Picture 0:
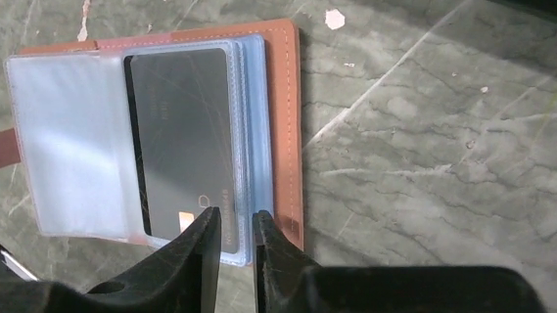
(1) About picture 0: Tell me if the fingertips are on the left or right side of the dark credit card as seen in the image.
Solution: right
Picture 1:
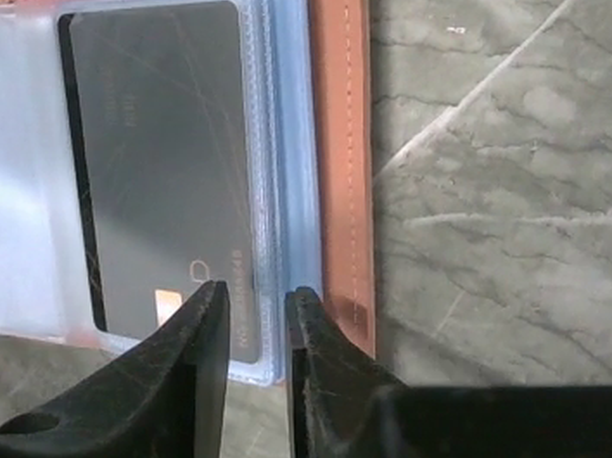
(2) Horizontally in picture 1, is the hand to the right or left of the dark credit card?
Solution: right
